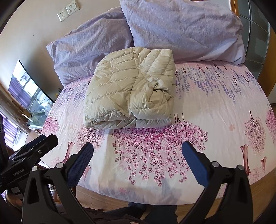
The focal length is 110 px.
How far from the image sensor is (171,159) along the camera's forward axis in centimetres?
22.5

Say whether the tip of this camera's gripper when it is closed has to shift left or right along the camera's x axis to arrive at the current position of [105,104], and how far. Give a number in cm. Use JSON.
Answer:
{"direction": "left", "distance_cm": 7.4}

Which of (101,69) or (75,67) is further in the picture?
(75,67)

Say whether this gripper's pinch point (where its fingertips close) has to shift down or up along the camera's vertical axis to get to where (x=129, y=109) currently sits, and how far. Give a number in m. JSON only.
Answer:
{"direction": "up", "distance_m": 0.043}

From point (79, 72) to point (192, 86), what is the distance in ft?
1.886

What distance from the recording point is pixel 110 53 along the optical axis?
373mm

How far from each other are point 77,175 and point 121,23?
21.59 inches

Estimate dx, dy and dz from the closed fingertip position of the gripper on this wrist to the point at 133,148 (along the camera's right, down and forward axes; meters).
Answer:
(-0.011, 0.057, 0.136)

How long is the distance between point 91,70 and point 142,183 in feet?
1.848

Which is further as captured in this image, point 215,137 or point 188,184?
point 215,137

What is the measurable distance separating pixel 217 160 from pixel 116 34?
1.940 feet

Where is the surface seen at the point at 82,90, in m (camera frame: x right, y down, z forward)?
(-0.287, -0.108, 0.489)

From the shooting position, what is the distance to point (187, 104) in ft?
0.971

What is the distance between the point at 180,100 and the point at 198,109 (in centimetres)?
6.4

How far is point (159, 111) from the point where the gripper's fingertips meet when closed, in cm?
10.8

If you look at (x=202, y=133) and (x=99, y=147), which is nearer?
(x=202, y=133)

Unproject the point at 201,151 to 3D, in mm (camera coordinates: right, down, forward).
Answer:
(156, 97, 212)

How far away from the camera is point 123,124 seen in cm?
27.6

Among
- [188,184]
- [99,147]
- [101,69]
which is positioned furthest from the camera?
[101,69]

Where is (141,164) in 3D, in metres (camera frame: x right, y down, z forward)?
(0.008, 0.128, 0.236)

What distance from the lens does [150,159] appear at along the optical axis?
0.238m

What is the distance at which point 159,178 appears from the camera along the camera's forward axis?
0.207 meters

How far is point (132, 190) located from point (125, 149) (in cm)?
11.1

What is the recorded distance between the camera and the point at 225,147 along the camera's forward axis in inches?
7.64

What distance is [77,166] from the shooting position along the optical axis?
0.073 m

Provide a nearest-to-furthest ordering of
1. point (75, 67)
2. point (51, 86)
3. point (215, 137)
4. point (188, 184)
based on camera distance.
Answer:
point (188, 184)
point (215, 137)
point (75, 67)
point (51, 86)

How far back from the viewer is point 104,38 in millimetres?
389
